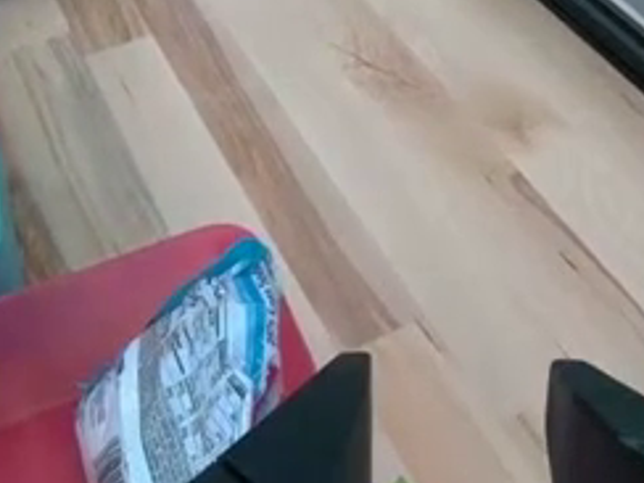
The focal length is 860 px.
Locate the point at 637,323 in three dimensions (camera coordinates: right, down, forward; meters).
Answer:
(0.143, 0.037, 0.380)

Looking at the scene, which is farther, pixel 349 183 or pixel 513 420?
pixel 349 183

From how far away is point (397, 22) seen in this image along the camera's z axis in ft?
1.755

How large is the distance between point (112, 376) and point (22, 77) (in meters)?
0.265

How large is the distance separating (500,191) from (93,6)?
30.1cm

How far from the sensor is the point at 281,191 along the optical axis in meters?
0.451

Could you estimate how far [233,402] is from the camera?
0.918 ft

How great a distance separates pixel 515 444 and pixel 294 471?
29.5 centimetres

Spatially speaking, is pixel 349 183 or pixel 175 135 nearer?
pixel 349 183

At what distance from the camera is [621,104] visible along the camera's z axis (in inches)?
18.54

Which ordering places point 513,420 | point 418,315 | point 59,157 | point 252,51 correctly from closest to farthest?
point 513,420
point 418,315
point 59,157
point 252,51

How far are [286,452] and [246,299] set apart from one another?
228 mm

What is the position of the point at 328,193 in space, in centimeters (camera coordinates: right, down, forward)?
(0.4, -2.4, 44.7)

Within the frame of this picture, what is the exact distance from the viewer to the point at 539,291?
39.5 cm

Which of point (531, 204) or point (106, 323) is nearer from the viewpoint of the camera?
point (106, 323)

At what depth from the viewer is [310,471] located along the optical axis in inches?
2.86

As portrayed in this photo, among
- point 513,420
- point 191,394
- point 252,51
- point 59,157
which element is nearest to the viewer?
point 191,394

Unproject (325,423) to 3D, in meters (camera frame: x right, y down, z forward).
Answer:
(0.001, 0.018, 0.083)

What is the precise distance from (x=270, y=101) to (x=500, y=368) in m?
0.213

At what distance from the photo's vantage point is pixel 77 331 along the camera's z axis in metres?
0.356

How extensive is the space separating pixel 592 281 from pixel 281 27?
0.847 feet

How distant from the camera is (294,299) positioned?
15.97 inches

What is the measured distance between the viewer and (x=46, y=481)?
1.168ft
